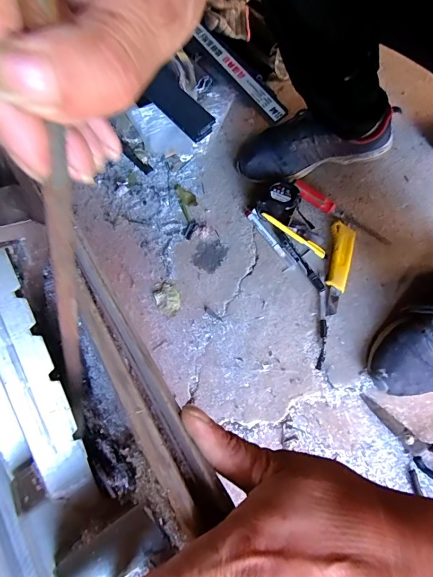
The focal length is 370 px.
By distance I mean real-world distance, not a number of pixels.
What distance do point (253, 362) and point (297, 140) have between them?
1.251 feet

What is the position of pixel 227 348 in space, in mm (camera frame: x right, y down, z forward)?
(18, 96, 590)

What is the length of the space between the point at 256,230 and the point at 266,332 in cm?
18.5

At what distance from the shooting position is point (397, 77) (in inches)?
28.44

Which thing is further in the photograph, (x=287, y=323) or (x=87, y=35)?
(x=287, y=323)

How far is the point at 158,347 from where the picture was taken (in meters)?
0.59

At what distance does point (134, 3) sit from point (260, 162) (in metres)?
0.56

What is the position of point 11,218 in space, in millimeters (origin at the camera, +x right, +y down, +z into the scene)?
(-119, -40, 211)

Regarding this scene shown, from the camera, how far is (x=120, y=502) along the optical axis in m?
0.25

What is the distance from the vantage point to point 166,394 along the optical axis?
0.22 m

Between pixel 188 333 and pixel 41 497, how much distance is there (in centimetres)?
36.7

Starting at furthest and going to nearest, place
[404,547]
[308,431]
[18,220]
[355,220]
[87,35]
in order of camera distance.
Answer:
[355,220], [308,431], [18,220], [404,547], [87,35]

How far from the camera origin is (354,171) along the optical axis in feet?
2.24

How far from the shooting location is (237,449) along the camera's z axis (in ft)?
0.71

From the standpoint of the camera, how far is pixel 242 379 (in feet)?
1.89

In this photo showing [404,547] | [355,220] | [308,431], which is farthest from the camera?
[355,220]

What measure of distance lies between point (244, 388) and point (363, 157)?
46.9cm

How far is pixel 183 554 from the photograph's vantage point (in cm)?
18.4

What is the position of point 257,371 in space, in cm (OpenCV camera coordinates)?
(6.5, 13.0, 58.0)

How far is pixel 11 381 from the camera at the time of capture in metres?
0.21

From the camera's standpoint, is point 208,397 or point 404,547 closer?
point 404,547

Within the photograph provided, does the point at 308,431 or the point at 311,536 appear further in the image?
the point at 308,431

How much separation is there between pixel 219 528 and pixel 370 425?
441 mm
